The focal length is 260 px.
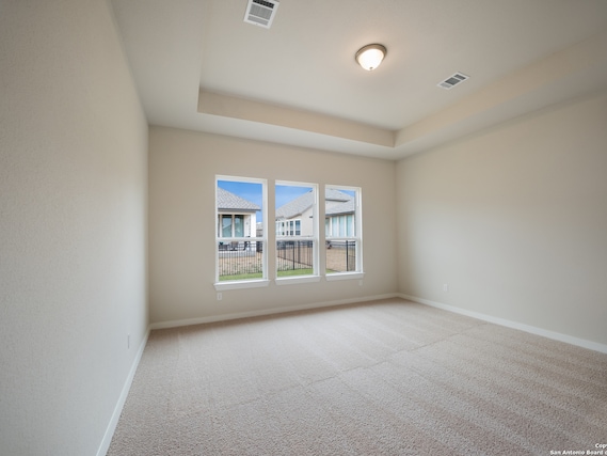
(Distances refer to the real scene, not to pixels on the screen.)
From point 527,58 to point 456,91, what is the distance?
714 millimetres

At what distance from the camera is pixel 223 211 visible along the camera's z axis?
163 inches

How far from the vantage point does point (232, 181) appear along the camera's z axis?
412 centimetres

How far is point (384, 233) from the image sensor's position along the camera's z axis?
209 inches

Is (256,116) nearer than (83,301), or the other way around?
(83,301)

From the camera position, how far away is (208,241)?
3855 millimetres

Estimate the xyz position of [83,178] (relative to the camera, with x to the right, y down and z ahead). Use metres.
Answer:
(-1.12, -0.25, 1.32)

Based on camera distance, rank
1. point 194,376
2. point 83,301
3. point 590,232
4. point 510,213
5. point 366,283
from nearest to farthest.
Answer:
1. point 83,301
2. point 194,376
3. point 590,232
4. point 510,213
5. point 366,283

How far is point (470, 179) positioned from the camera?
4113 millimetres

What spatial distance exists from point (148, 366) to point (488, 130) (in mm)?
5189

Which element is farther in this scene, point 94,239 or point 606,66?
point 606,66

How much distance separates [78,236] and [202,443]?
143 cm

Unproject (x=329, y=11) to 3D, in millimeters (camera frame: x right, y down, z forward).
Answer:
(204, -1744, 2125)

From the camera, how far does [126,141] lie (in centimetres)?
223

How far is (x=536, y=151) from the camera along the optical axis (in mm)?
3409

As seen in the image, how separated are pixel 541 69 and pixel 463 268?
2696mm

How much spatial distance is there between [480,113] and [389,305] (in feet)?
10.5

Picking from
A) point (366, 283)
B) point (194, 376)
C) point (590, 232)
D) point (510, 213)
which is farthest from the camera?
point (366, 283)

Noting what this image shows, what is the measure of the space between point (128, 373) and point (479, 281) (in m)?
4.52

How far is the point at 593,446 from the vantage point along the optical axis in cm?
164

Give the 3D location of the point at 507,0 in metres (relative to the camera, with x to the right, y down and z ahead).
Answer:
(1.58, -1.76, 2.07)

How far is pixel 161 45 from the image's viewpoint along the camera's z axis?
2.13m
